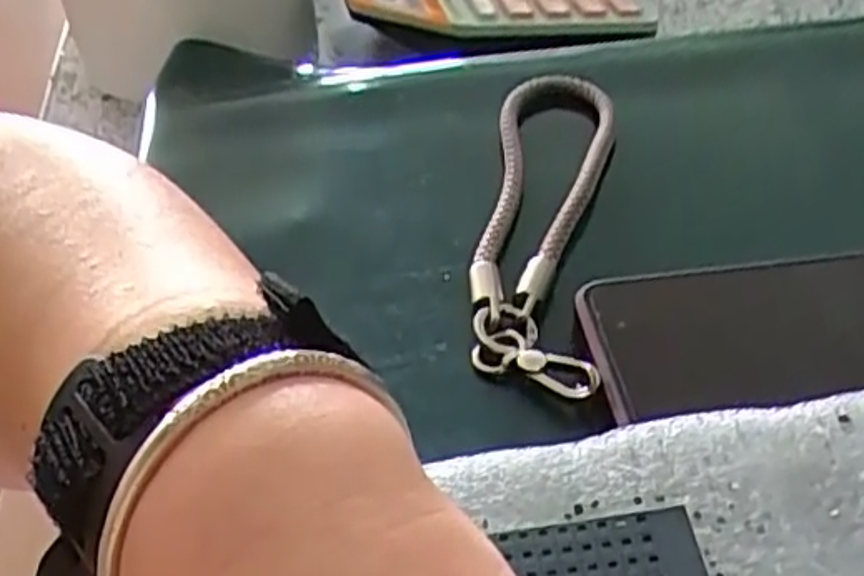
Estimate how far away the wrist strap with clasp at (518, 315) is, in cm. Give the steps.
Opposite edges: (556, 74), (538, 385)
True size ≈ 11.4 cm
Apparent size = √((556 − 538)² + (385 − 74)²) = 312 px
Focal length ≈ 940 px
Depth = focal length × true size / apparent size = 940 × 11.4 / 312 = 34.3 cm
